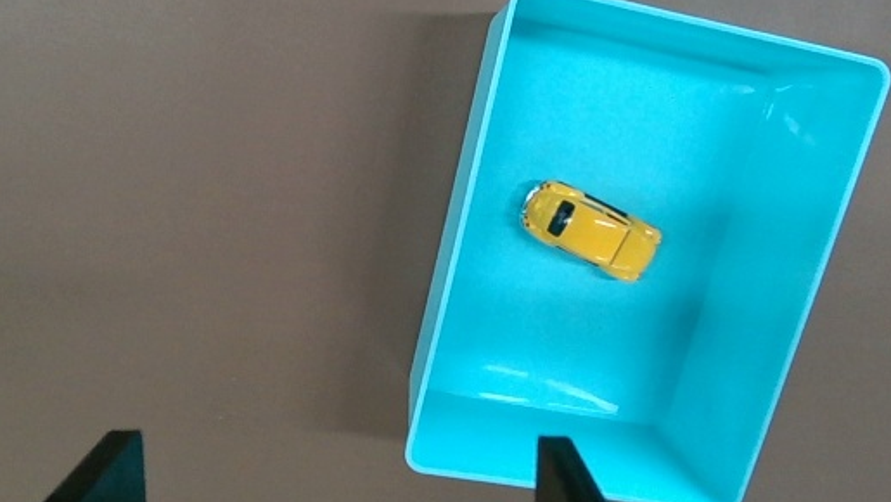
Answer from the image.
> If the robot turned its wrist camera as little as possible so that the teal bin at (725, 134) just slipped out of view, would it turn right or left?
left
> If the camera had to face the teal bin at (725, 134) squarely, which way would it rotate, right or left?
right
